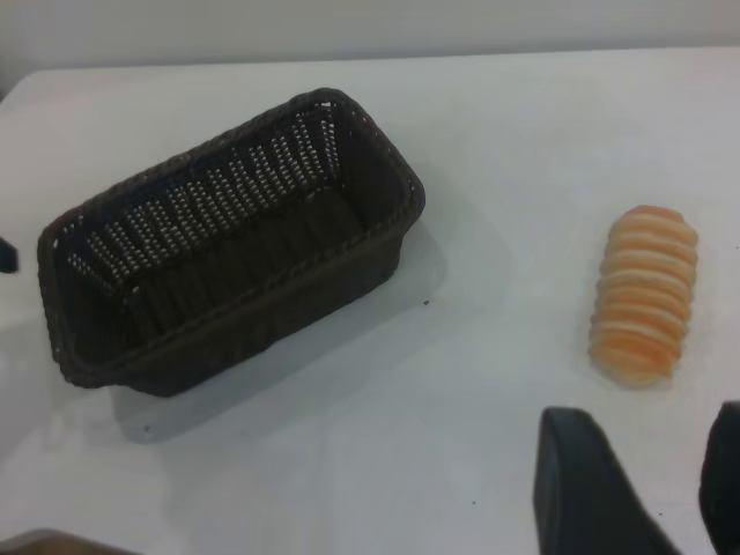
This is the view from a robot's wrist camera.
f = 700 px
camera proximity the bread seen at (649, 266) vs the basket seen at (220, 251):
The bread
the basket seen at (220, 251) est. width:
17.3 cm
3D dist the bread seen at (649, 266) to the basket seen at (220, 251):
36.4 cm
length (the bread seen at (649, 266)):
13.7 cm
